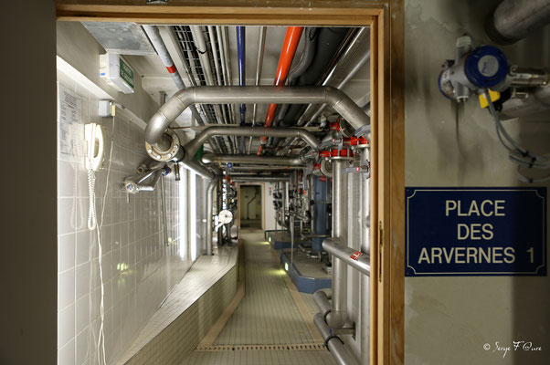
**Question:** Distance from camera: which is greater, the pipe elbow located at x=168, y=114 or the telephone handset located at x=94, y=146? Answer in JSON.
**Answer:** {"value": "pipe elbow"}

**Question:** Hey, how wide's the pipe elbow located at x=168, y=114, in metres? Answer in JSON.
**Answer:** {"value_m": 0.11}

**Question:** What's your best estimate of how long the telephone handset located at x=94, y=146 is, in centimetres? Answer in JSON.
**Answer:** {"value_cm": 22}

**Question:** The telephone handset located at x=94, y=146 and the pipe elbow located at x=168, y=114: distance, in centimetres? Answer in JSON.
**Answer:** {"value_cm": 54}

